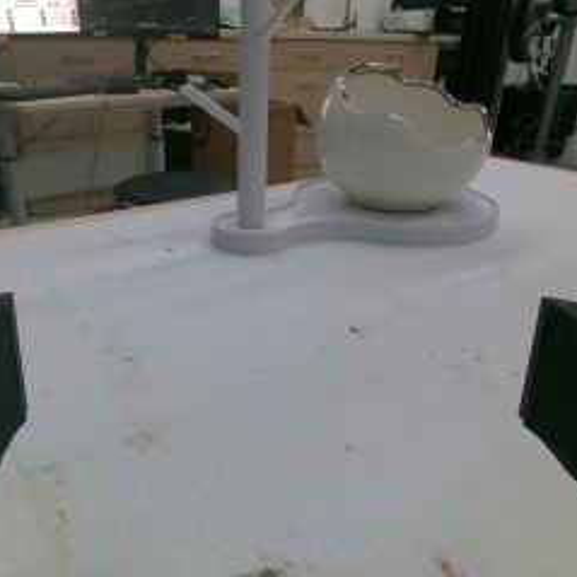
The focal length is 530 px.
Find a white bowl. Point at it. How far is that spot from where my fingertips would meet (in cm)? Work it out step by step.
Where the fingertips would meet: pixel (264, 322), depth ≈ 11.4 cm
White bowl: pixel (401, 138), depth ≈ 36.7 cm
Ahead = object depth − fingertip depth = 36.7 − 11.4 = 25.3 cm
Right of the fingertips ≈ 11.8 cm
Down from the fingertips ≈ -11.2 cm
Total distance = √(ahead² + right² + down²) = √(25.3² + 11.8² + (-11.2)²) = 30.1 cm
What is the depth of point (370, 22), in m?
2.836
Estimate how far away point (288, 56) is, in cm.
240.8
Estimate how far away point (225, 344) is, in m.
0.258
